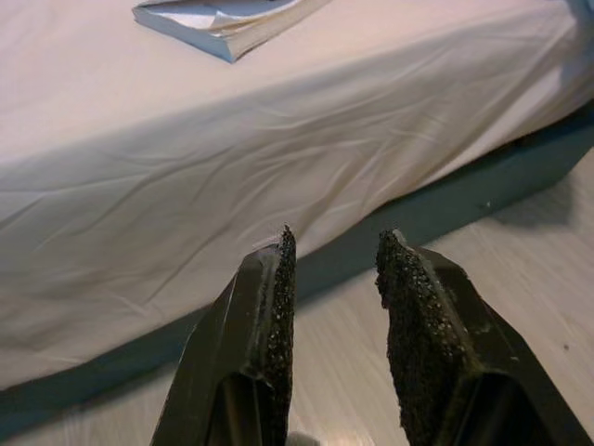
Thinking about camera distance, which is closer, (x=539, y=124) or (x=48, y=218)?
(x=48, y=218)

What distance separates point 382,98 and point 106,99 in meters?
0.239

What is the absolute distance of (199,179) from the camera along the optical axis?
1.057 ft

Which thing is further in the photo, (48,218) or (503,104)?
(503,104)

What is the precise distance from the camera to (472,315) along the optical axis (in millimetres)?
68

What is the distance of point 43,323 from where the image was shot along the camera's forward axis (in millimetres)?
347

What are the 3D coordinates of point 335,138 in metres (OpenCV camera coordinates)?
(0.036, -0.076, 0.361)

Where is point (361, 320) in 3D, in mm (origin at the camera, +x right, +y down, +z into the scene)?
(106, 168, 635)

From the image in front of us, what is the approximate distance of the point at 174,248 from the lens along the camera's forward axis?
360mm

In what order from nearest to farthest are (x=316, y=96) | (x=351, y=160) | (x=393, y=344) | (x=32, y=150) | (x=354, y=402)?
(x=393, y=344) → (x=32, y=150) → (x=316, y=96) → (x=351, y=160) → (x=354, y=402)

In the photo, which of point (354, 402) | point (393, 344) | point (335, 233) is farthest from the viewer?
point (354, 402)

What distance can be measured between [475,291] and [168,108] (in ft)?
0.908

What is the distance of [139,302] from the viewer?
38.5cm

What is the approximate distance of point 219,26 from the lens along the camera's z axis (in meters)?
0.325

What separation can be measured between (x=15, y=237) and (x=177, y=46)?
0.209m

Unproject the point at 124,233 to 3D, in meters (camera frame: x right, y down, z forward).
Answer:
(-0.148, 0.012, 0.323)

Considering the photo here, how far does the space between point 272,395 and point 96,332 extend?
389 mm

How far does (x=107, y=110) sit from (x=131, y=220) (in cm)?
9.0

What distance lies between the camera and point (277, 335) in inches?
2.69

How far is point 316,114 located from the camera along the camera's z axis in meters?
0.333

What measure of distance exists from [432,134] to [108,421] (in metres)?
0.583

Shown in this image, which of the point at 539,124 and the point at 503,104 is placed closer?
the point at 503,104

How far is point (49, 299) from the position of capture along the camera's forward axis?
0.332m
